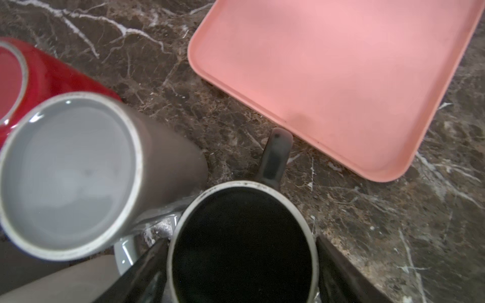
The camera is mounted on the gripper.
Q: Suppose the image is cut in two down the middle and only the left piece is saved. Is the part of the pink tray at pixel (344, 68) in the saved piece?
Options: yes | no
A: no
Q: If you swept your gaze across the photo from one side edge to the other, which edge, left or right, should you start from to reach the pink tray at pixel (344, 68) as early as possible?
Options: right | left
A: right
